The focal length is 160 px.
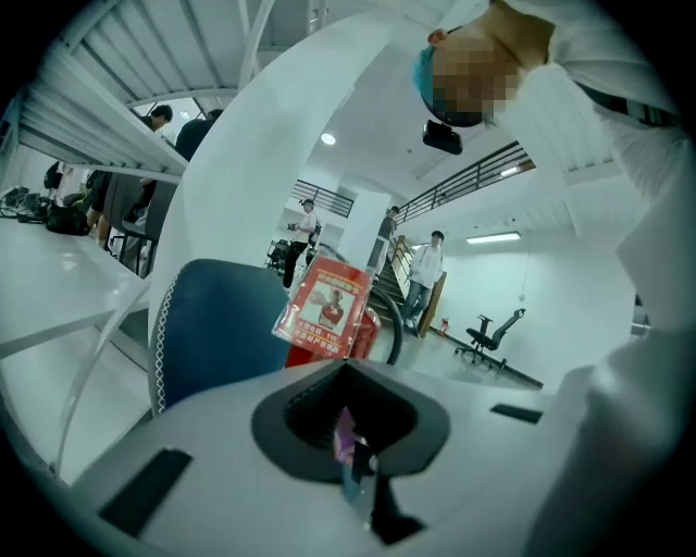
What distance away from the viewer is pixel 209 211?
0.921 feet

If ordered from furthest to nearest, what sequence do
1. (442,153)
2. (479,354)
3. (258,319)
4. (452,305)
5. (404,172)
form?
(404,172) > (442,153) > (452,305) > (479,354) > (258,319)

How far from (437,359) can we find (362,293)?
2.414 meters

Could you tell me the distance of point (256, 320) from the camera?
0.318 meters

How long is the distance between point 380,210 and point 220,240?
2.477 metres

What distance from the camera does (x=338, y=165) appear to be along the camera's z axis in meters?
5.558

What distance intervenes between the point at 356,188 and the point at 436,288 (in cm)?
487.1

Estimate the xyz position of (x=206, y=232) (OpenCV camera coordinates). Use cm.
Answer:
(-30.4, -9.5, 28.5)

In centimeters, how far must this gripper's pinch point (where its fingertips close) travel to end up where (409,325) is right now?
296.6

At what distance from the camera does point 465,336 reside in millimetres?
2799

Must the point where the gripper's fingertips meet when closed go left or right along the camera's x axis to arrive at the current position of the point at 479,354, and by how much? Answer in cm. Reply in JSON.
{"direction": "right", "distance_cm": 230.3}

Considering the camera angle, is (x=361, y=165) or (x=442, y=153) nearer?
(x=442, y=153)

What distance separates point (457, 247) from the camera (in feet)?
12.194

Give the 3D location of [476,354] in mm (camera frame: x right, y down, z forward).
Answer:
(2281, 1367, 2254)

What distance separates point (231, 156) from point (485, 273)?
405.5 centimetres

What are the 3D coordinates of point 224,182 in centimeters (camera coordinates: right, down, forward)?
(-26.7, -20.6, 28.1)

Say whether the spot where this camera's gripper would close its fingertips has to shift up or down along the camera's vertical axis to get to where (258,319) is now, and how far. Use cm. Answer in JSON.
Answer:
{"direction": "down", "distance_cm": 4.0}

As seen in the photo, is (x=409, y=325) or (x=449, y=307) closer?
(x=409, y=325)

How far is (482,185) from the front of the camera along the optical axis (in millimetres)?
2328

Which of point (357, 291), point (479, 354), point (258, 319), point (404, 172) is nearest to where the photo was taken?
point (357, 291)

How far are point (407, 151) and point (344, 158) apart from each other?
2.349 m

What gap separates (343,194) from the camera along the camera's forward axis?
573.5 centimetres

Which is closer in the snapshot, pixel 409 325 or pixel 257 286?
pixel 257 286

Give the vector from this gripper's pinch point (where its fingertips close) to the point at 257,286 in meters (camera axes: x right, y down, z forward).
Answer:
(-0.202, -0.030, 0.221)

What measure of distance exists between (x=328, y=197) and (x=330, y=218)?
0.796 meters

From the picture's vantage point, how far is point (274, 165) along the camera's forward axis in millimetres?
359

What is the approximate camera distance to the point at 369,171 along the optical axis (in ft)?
18.349
